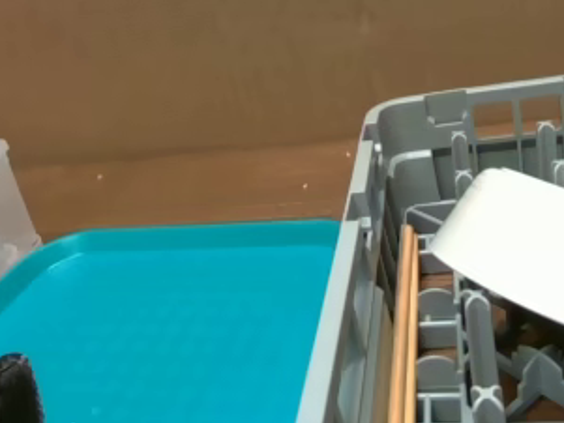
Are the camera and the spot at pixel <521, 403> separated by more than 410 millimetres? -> no
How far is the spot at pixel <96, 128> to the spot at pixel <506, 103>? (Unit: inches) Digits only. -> 20
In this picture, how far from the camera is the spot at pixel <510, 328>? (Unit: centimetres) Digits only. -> 32
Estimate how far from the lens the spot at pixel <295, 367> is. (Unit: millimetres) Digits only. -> 366
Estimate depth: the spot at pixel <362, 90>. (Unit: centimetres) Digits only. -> 61
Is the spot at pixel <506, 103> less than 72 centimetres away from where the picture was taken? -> yes
